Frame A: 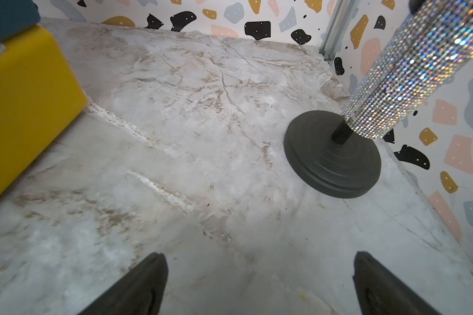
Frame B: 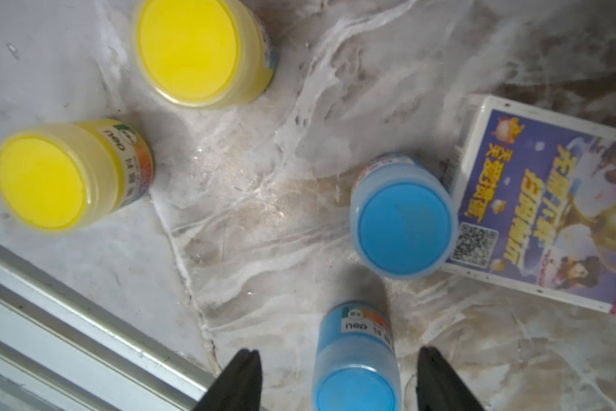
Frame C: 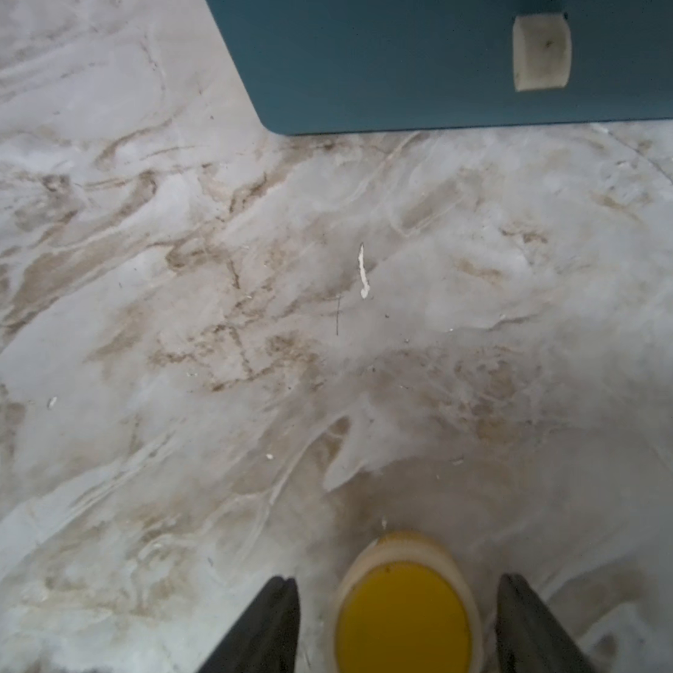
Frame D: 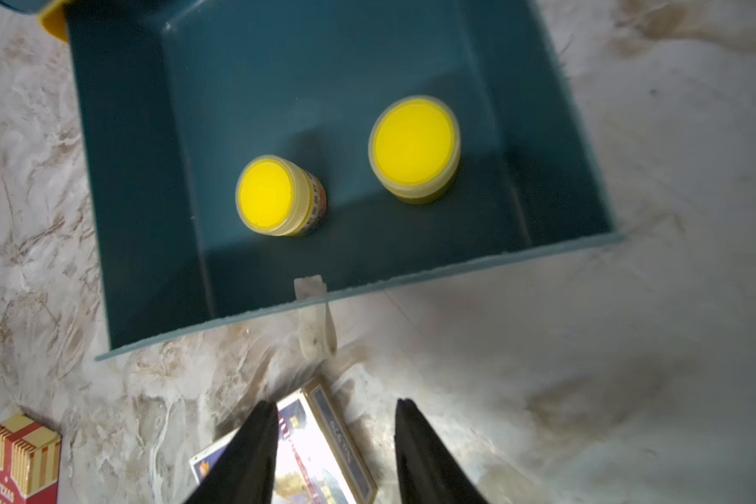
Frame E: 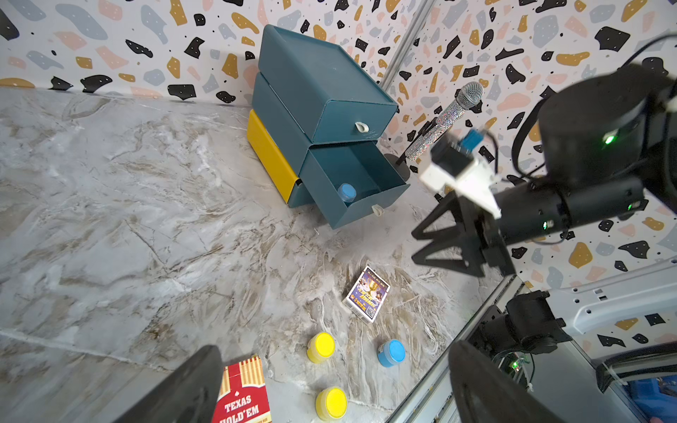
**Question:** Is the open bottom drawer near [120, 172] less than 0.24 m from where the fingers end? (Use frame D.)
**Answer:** yep

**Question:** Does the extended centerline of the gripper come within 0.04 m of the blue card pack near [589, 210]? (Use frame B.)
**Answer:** nope

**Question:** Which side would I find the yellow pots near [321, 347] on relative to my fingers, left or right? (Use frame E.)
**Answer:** left

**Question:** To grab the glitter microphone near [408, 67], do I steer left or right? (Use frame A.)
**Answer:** right

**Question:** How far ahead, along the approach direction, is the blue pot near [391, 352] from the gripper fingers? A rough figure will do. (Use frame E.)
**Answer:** 0.18 m

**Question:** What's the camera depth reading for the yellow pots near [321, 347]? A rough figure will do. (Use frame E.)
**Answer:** 0.33 m

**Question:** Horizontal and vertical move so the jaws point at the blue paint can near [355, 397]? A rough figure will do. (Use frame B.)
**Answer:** right: 0.01 m, then down: 0.03 m

